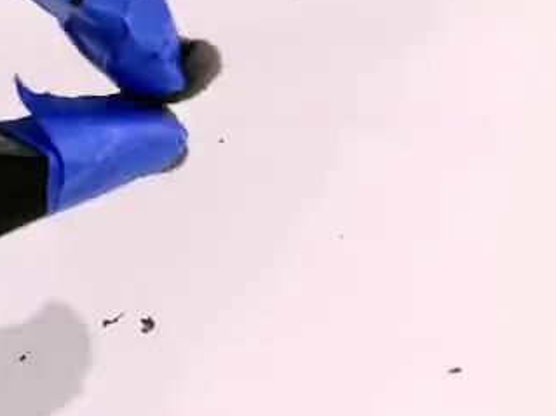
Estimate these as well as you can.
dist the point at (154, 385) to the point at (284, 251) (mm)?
46 millimetres
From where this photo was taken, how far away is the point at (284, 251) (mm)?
182 millimetres
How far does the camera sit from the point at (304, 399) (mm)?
163 millimetres
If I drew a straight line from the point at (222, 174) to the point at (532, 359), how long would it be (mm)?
87 millimetres
